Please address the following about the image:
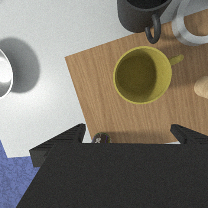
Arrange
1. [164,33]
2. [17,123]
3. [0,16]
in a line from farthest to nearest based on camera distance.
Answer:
[17,123], [0,16], [164,33]

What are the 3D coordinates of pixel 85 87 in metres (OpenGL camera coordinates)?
(-0.046, 0.041, -0.323)

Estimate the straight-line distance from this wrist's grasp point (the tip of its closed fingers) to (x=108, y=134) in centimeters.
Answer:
22.2

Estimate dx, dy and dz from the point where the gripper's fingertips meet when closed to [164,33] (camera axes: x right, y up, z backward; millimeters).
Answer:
(104, 176, -135)

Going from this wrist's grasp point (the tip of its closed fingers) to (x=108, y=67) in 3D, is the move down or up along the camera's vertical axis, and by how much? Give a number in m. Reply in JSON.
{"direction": "up", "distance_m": 0.112}

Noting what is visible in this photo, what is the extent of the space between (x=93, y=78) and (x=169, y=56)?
0.586 feet

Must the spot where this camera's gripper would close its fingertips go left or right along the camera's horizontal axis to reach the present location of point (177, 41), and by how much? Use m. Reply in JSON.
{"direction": "right", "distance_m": 0.133}

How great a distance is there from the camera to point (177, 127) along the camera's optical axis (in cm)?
12.5

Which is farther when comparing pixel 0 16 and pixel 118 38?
pixel 0 16

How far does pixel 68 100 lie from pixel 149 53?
0.226 meters

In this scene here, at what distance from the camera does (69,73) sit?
0.320 meters

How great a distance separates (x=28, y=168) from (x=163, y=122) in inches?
57.85

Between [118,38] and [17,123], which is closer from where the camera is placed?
[118,38]

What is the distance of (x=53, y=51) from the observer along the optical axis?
31.1cm

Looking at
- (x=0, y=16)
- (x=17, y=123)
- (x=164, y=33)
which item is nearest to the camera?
(x=164, y=33)

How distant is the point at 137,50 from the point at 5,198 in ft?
6.828

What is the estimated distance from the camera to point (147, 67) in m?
0.288

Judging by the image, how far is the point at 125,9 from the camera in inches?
7.65

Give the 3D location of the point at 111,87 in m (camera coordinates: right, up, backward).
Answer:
(0.019, 0.042, -0.314)

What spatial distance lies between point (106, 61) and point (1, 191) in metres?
1.960

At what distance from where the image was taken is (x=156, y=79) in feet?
0.845

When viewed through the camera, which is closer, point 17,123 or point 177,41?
point 177,41

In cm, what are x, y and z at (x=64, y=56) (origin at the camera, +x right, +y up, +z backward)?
(-9.8, 11.8, -31.1)

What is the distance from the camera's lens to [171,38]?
271mm

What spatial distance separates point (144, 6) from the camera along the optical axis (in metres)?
0.259

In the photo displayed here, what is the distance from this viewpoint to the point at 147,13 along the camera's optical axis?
7.22 inches

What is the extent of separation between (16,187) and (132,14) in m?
1.875
